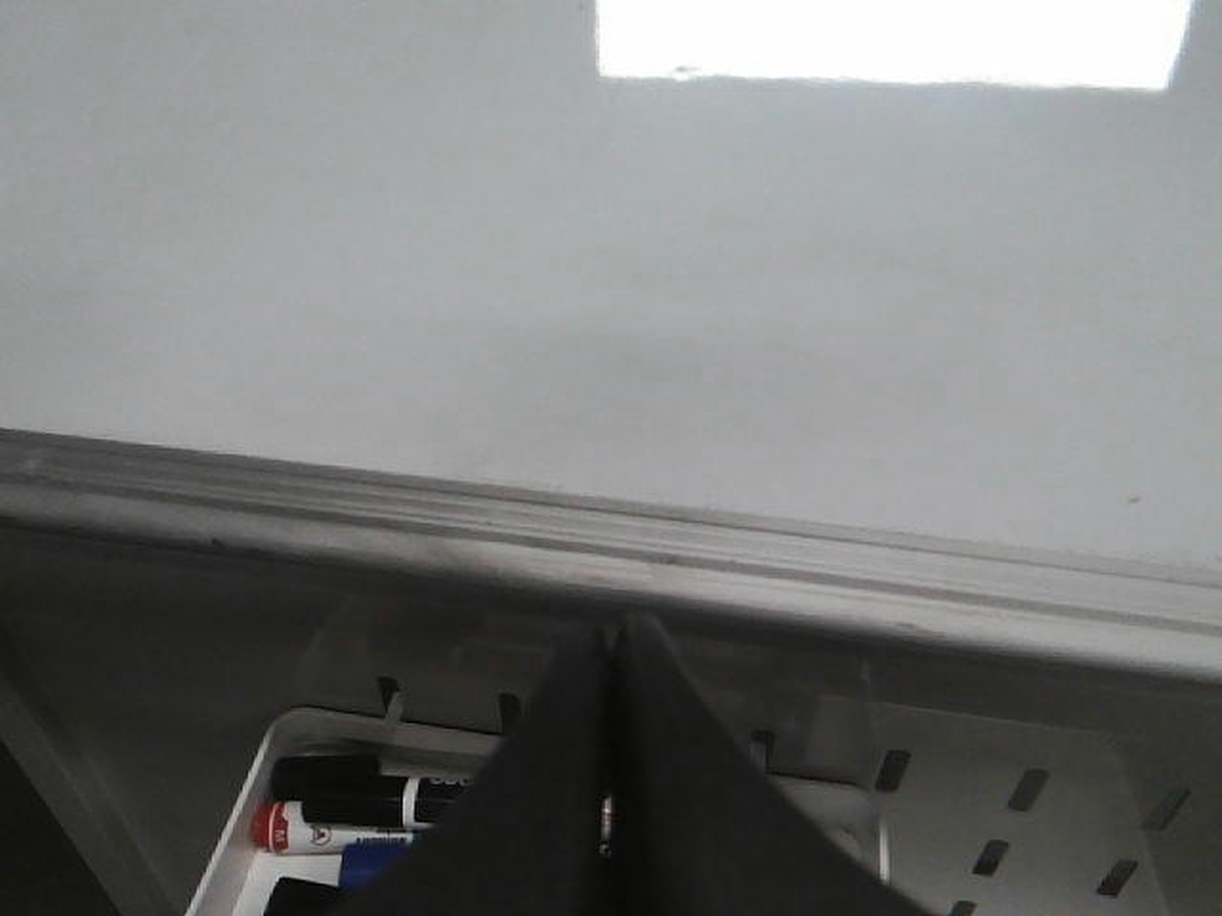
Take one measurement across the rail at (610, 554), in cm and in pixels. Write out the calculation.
Physical size ≈ 2.0 cm
Edge pixels: (606, 592), (617, 502)
Size in pixels = √((617 − 606)² + (592 − 502)²) = 91 px
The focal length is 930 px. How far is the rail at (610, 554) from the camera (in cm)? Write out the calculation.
Distance from the camera = focal length × physical size / size in pixels = 930 × 2.0 / 91 = 20.4 cm
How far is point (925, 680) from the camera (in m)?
0.226
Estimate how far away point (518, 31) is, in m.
0.209
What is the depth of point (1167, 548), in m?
0.192
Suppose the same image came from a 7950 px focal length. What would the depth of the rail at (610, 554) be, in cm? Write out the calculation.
Distance from the camera = focal length × physical size / size in pixels = 7950 × 2.0 / 91 = 174.7 cm
